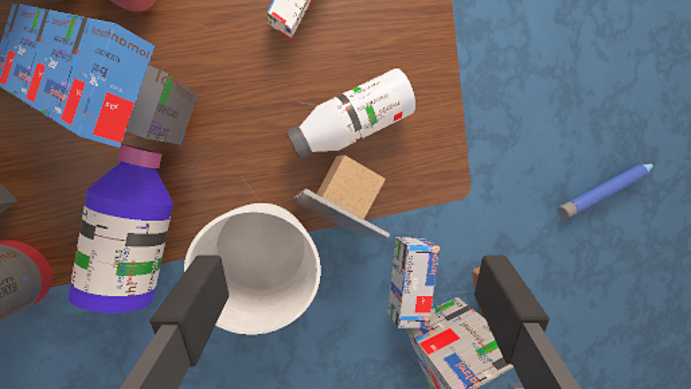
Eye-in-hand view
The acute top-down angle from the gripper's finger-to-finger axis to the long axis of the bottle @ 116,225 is 75°.
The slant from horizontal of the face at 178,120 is 90°.
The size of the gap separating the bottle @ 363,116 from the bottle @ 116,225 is 11.0 cm.
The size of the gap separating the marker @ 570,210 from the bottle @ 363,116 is 23.0 cm.
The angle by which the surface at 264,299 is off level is 86°.
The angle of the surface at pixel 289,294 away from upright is 4°.
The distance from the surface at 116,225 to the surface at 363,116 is 22.8 cm.
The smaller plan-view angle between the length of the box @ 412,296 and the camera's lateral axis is 85°.
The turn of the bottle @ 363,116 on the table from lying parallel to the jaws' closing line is 27°.
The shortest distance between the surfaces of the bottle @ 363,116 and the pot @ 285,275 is 5.1 cm.
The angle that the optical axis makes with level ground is 79°.
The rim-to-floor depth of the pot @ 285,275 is 8.6 cm.
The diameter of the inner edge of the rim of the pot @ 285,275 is 10.0 cm.
